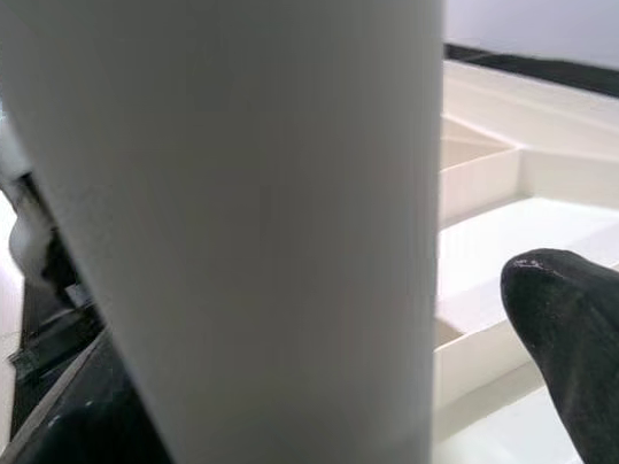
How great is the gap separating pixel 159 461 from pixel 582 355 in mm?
63

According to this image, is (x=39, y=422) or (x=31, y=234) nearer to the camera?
(x=39, y=422)

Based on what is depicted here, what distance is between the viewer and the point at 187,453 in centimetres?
6.4

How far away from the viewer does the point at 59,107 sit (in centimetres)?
4.9

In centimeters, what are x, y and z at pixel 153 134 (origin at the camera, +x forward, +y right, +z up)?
(4.9, -1.6, 1.0)

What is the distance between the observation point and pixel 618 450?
0.199ft

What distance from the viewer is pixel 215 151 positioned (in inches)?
1.97

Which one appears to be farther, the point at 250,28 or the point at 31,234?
the point at 31,234

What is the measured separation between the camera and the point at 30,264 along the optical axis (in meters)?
0.179

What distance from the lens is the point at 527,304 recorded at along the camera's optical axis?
83 mm

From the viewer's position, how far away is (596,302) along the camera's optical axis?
67mm

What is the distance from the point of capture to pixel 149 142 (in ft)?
0.160

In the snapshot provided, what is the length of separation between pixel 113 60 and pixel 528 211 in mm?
307

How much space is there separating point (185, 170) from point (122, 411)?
3.3cm

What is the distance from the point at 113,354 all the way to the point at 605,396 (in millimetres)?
69

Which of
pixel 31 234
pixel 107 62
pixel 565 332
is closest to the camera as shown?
pixel 107 62

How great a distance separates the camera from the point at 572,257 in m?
0.082

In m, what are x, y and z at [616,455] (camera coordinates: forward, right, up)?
(0.061, 0.042, -0.031)

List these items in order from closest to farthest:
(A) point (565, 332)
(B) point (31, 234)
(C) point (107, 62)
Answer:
(C) point (107, 62) → (A) point (565, 332) → (B) point (31, 234)

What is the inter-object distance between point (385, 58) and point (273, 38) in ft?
0.045

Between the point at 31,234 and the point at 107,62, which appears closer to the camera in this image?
the point at 107,62

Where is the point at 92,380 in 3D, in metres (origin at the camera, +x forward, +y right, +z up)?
(0.063, -0.029, -0.020)
